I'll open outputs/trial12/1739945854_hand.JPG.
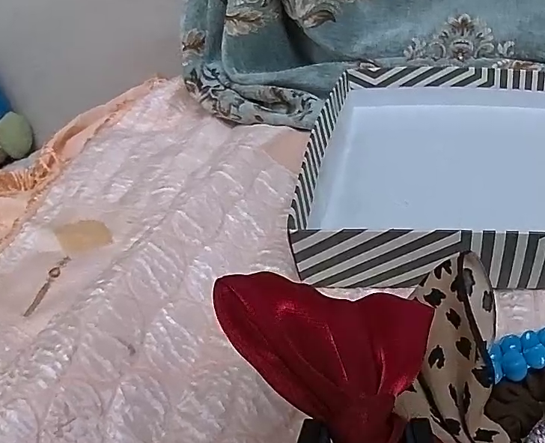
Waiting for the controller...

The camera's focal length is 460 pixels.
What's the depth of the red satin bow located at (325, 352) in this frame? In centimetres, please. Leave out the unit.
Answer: 10.9
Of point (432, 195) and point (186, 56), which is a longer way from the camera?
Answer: point (186, 56)
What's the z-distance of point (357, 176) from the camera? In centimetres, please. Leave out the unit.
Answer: 30.3
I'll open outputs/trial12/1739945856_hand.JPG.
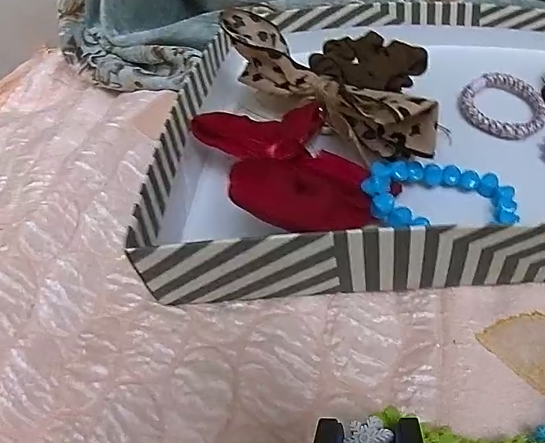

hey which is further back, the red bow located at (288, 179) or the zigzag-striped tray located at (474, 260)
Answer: red bow
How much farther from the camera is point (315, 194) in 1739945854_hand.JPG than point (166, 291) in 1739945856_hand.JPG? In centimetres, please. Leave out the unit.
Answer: 8.6
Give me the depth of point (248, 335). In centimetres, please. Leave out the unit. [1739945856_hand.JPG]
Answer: 16.7
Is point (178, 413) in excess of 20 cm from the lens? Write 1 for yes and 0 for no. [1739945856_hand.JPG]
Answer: 0
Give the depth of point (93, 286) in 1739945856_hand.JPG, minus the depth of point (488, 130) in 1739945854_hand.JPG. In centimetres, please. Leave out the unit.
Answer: -12.1
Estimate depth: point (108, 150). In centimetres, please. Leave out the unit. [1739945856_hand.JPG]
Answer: 26.5
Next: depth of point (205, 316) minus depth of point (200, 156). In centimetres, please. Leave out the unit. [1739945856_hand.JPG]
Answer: -7.2
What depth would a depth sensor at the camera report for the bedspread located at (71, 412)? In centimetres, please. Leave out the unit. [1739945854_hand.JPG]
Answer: 16.9
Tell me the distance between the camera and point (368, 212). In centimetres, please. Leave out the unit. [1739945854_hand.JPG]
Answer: 26.9
